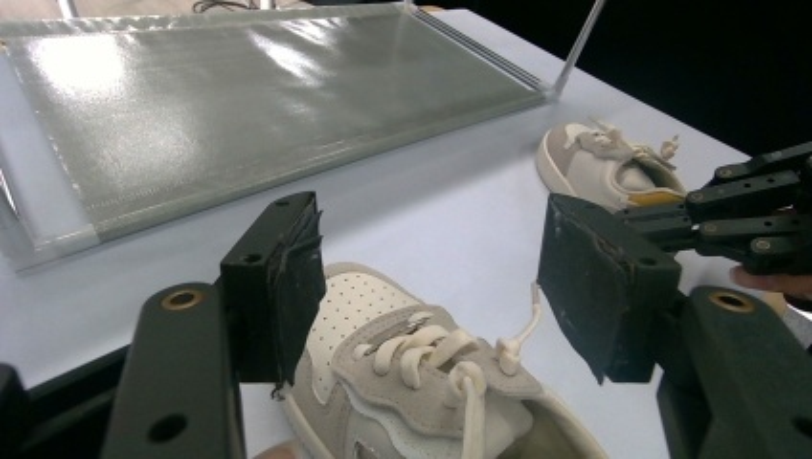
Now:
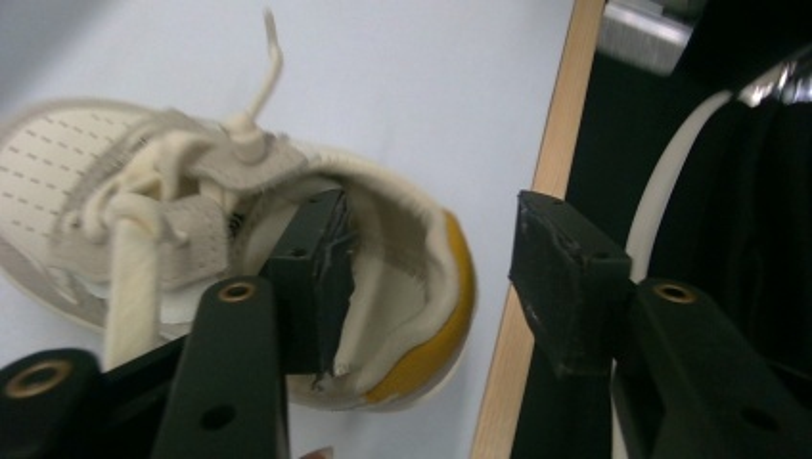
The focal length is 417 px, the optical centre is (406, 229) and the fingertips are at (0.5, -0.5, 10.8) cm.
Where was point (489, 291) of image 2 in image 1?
out of view
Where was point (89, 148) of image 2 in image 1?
[376, 305]
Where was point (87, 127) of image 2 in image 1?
[379, 291]
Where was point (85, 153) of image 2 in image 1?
[373, 308]
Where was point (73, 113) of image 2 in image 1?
[373, 279]
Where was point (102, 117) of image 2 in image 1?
[389, 290]
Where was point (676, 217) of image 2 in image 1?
out of view
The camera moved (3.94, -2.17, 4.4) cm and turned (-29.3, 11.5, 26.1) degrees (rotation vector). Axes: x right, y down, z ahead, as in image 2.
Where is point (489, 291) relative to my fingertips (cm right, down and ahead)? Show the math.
In image 1: out of view, so can't triangulate
Depth ≈ 16.7 cm
Right of the camera = (x - centre x) · depth / focal length = (489 - 406) · 16.7 / 417 = 3.3 cm
Down from the camera = (y - centre y) · depth / focal length = (291 - 229) · 16.7 / 417 = 2.5 cm
Offset = (right, down, depth) - fingertips = (3.3, 2.5, 16.7) - (0.5, -0.5, 10.8) = (2.8, 3.0, 5.9) cm
If I closed now, would that point be between the fingertips? no
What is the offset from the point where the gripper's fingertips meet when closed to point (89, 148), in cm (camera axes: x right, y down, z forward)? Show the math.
In image 1: (376, 305)
Lens distortion: small
With the camera's turn undone = (376, 305) rotated by (29.3, -11.5, -26.1) degrees = (277, 118)
Shift in x = 277 - 89 = 188 px
Pixels from centre = 277 - 406 = -129 px
Depth = (focal length · move right - pixels from centre · move ahead) / shift = (417 · 3.94 - (-129) · 4.4) / 188 = (1642.98 - (-567.6)) / 188 = 2210.58 / 188 = 11.8 cm
Right of the camera = (x - centre x) · depth / focal length = (89 - 406) · 11.8 / 417 = -9.0 cm
Down from the camera = (y - centre y) · depth / focal length = (148 - 229) · 11.8 / 417 = -2.3 cm
Offset = (right, down, depth) - fingertips = (-9.0, -2.3, 11.8) - (0.5, -0.5, 10.8) = (-9.5, -1.8, 1.0) cm
If I closed now, would that point be between the fingertips? no
